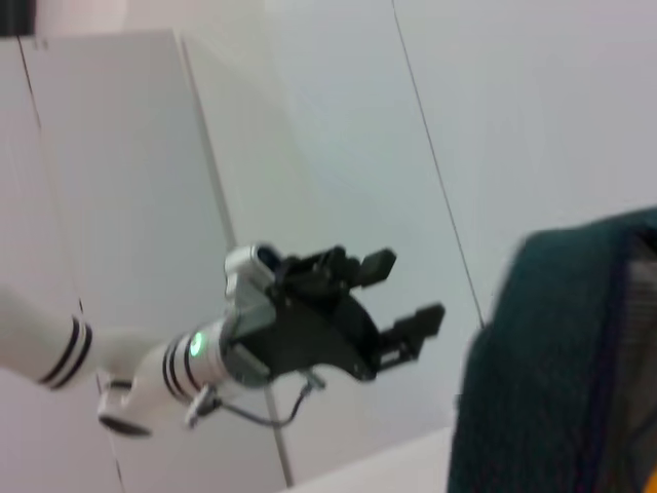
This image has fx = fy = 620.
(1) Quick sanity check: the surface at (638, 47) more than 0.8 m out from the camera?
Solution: no
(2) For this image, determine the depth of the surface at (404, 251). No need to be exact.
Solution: 0.9 m
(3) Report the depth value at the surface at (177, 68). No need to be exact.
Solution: 1.6 m
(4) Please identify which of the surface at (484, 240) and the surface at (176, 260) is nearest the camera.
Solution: the surface at (484, 240)
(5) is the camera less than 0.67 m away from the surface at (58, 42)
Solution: no
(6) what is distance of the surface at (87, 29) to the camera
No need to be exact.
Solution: 2.4 m
